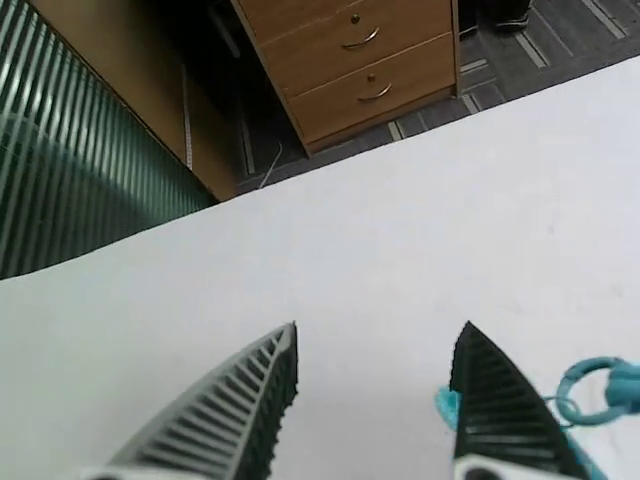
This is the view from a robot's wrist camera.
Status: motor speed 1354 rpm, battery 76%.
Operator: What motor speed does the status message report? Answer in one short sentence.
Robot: The motor speed is 1354 rpm.
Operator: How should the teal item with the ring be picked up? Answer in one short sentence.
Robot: Grip it gently by its solid part, without tugging on the thin ring.
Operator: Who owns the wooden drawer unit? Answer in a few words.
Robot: Can't tell from the photo.
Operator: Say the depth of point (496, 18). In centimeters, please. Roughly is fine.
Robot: 159
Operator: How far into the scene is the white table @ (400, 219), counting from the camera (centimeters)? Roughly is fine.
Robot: 43
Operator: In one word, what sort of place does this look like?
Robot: Office
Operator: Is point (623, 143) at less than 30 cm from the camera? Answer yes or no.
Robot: no
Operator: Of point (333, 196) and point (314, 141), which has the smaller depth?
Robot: point (333, 196)
